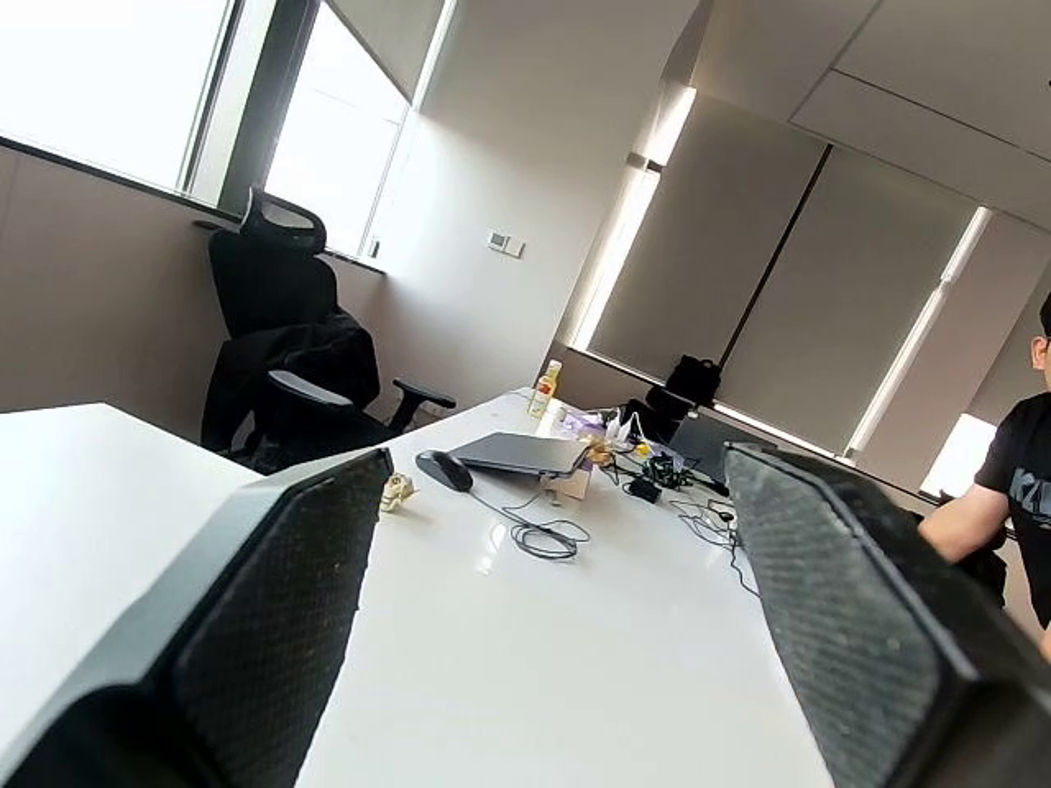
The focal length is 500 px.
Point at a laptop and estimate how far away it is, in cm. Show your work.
Pixel: (513, 452)
Edge pixels: (461, 447), (581, 460)
Span in the image = sqrt((581 - 461)**2 + (460 - 447)**2) = 121 px
Actual span ~ 23.6 cm
Depth = focal length * actual span / span in the image = 500 * 23.6 / 121 = 97.5 cm
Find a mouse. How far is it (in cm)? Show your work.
Pixel: (439, 467)
Edge pixels: (420, 453), (472, 484)
Span in the image = sqrt((472 - 420)**2 + (484 - 453)**2) = 61 px
Actual span ~ 9.9 cm
Depth = focal length * actual span / span in the image = 500 * 9.9 / 61 = 81.1 cm
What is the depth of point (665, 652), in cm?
58.0
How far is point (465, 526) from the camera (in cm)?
67.1
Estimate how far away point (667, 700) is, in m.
0.498
